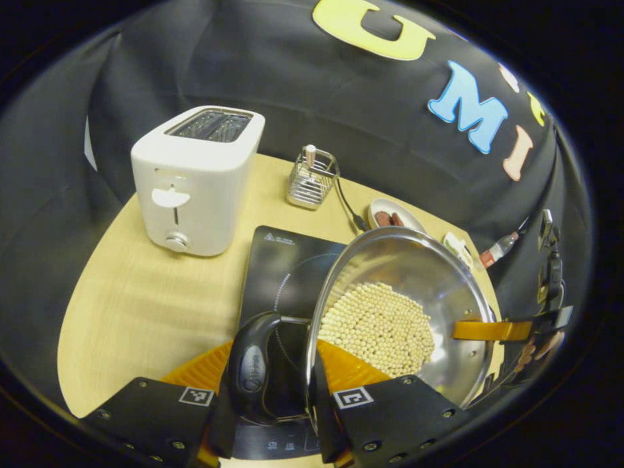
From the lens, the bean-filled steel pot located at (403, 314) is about 23.0 centimeters away.
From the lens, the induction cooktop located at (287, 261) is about 26.5 centimeters away.
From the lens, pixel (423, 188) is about 69.9 centimeters away.
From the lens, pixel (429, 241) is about 23.8 centimeters away.
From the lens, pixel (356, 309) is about 20.6 centimeters away.
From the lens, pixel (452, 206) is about 77.7 centimeters away.
